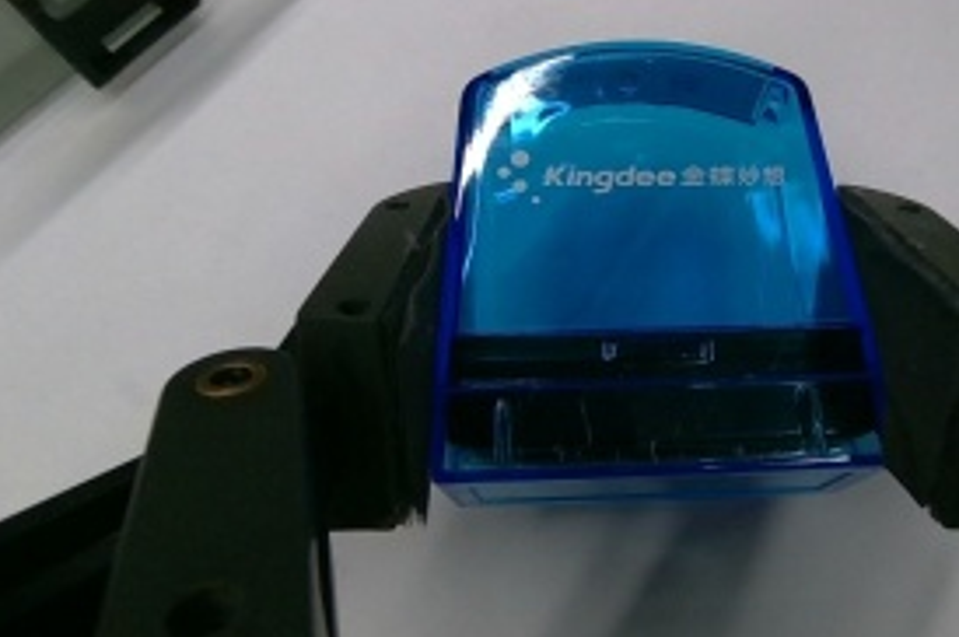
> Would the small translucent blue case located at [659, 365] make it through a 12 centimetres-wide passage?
yes
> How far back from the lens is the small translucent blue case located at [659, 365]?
8.5 centimetres
